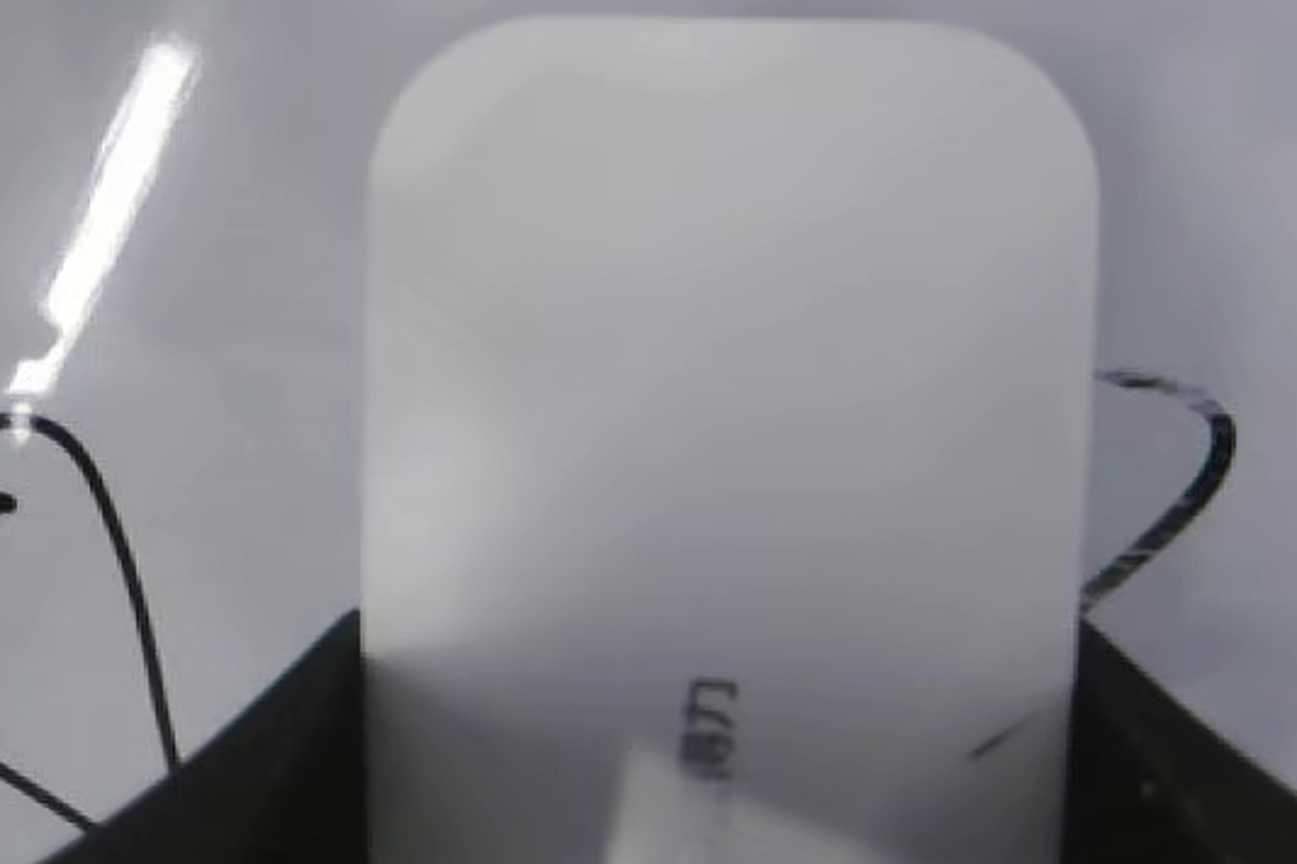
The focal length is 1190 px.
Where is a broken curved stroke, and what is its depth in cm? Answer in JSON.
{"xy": [1220, 451], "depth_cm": 12.7}
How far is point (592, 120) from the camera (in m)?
0.103
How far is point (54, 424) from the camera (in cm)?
13.4
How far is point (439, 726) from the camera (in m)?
0.109
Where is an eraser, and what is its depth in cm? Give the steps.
Pixel: (726, 500)
Edges: (363, 537), (1080, 548)
Apparent span = √((1080 - 363)² + (548 - 537)²) = 717 px
Actual span ≈ 6.4 cm
Distance from the camera = focal length × actual span / apparent span = 1190 × 6.4 / 717 = 10.6 cm
